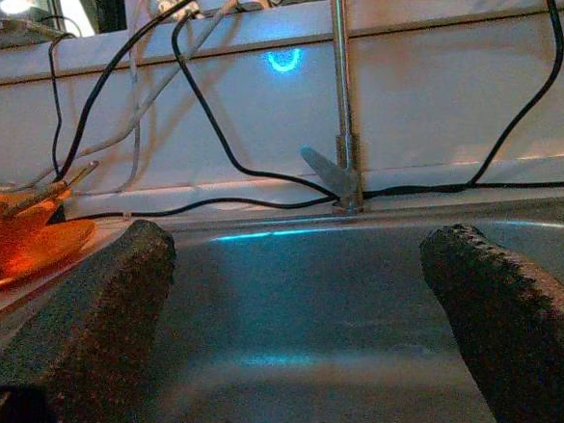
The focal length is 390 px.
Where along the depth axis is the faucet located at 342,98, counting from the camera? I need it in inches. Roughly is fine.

Approximately 16 in.

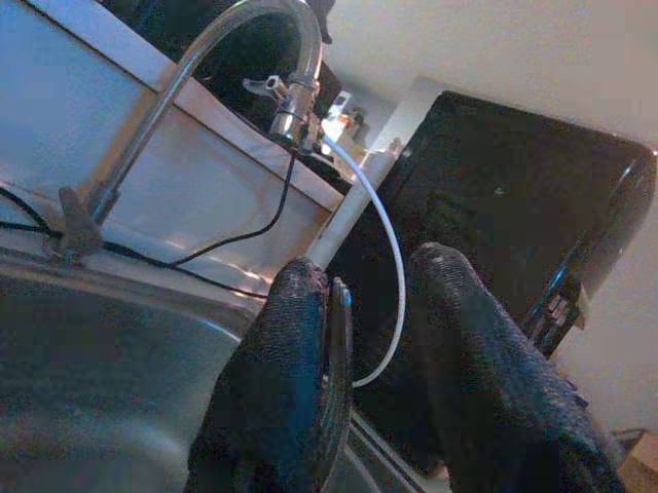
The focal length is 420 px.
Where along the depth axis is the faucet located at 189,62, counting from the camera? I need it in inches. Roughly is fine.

Approximately 16 in.

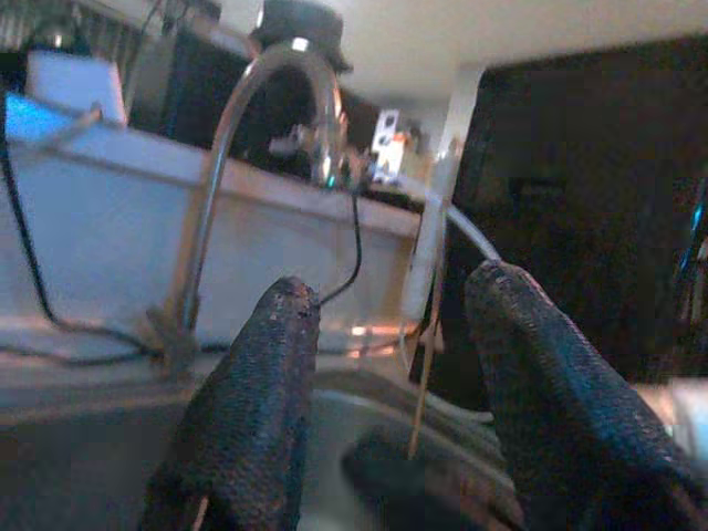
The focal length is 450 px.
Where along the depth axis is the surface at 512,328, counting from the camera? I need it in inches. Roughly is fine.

Approximately 3 in.

